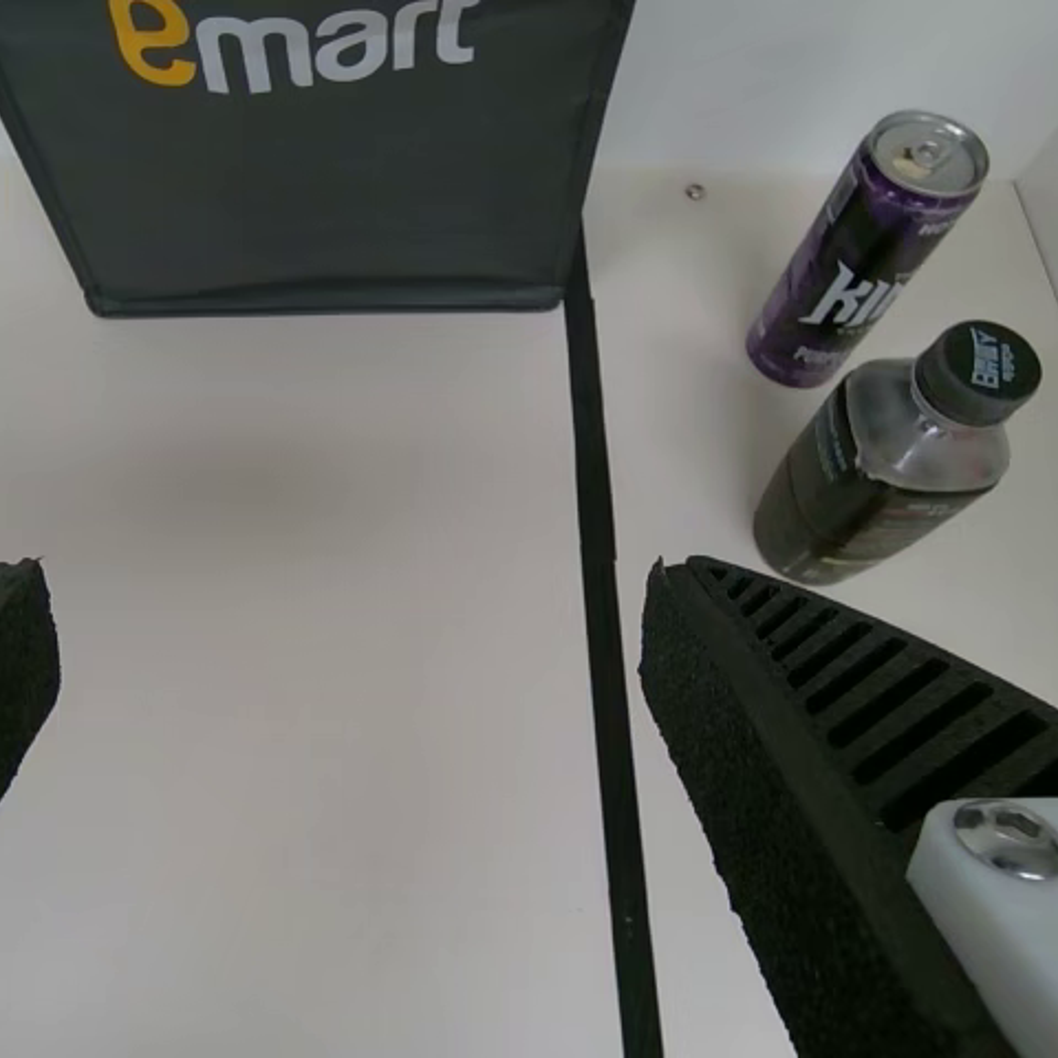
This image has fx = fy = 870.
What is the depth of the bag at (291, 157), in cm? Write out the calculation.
True span ≈ 28.3 cm
Endpoints: (20, 157), (591, 157)
Span in the image = 591 - 20 = 571 px
Depth = focal length · true span / span in the image = 870 · 28.3 / 571 = 43.1 cm
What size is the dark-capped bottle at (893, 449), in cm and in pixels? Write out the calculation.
True span ≈ 16.1 cm
Endpoints: (759, 542), (1035, 353)
Span in the image = √((1035 - 759)² + (542 - 353)²) = 335 px
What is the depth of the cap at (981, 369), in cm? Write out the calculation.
True span ≈ 4.2 cm
Endpoints: (939, 412), (1017, 334)
Span in the image = √((1017 - 939)² + (412 - 334)²) = 110 px
Depth = focal length · true span / span in the image = 870 · 4.2 / 110 = 33.2 cm
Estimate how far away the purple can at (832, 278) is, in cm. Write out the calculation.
True span ≈ 15.5 cm
Endpoints: (762, 368), (957, 121)
Span in the image = √((957 - 762)² + (368 - 121)²) = 315 px
Depth = focal length · true span / span in the image = 870 · 15.5 / 315 = 42.8 cm
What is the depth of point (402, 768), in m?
0.42
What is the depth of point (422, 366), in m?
0.52
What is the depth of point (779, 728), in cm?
8.0
